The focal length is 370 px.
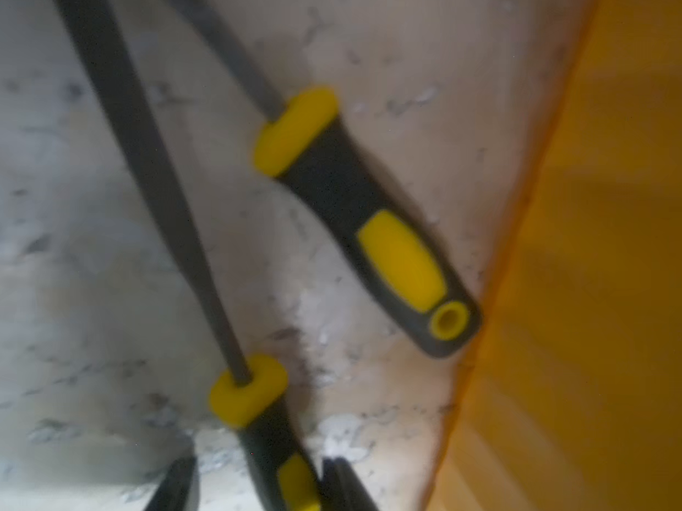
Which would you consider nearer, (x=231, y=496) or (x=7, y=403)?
(x=7, y=403)

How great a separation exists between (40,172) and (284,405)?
0.065 metres

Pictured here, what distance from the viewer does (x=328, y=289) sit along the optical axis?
85 mm

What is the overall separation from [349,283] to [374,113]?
34 mm

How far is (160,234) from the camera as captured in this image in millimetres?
65

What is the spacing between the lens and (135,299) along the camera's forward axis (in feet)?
0.220

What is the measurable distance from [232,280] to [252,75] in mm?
37

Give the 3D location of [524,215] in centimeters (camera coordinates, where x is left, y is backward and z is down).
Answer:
(-4.2, -9.8, -0.8)

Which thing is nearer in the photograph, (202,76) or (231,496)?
(202,76)

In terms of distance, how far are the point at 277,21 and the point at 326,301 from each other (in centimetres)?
5.3

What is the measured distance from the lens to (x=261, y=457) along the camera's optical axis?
81mm

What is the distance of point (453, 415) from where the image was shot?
11.9 centimetres

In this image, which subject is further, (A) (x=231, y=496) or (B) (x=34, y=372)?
(A) (x=231, y=496)

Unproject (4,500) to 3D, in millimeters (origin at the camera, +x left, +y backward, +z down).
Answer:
(78, -71, 54)

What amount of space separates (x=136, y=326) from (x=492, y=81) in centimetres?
8.5

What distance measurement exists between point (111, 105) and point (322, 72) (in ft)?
0.119

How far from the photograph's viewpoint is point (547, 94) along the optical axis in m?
0.088

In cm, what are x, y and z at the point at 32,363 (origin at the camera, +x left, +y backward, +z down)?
(6.2, -6.3, 2.0)

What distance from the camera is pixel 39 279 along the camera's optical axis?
58 mm

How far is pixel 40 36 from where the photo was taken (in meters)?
0.048

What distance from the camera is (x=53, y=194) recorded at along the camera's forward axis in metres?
0.055

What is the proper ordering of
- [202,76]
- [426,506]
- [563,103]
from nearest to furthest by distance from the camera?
[202,76]
[563,103]
[426,506]

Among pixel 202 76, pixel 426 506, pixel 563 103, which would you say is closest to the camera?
pixel 202 76
